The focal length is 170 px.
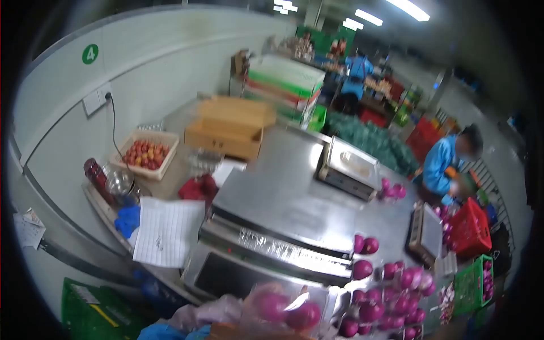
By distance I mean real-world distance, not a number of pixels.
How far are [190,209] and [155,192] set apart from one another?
18.4 centimetres

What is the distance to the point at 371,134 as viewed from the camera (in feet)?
7.204

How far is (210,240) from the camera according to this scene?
475mm

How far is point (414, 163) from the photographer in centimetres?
211.5

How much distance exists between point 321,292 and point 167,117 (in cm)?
125.9

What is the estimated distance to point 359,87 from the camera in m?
2.939

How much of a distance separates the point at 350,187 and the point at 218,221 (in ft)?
2.176

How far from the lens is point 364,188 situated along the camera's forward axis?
821mm

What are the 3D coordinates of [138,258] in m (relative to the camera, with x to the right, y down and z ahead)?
(-0.482, 0.326, 0.412)

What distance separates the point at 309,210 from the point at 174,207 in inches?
20.41

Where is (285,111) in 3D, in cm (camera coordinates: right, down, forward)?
(9.7, -46.1, 141.0)

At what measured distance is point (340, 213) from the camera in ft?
1.937

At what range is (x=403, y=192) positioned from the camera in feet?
2.977

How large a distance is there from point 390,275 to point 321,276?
379 millimetres

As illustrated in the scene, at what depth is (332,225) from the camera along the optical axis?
54.9cm

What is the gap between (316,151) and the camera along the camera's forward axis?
3.576ft

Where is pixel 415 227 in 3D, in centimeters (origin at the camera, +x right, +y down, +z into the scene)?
(84.3, 36.5, 72.7)

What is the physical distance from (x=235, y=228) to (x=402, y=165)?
93.66 inches
